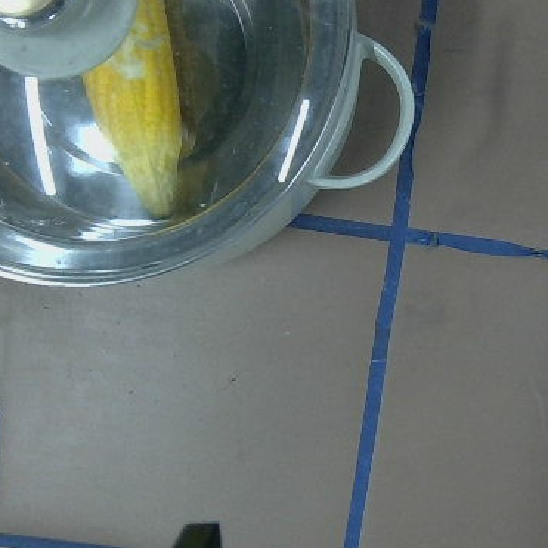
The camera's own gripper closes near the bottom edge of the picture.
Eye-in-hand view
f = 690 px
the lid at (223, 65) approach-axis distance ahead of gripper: 0.250 metres.
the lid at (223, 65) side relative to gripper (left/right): Left.
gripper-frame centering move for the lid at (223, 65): Left 0.099 metres and up 0.157 metres.
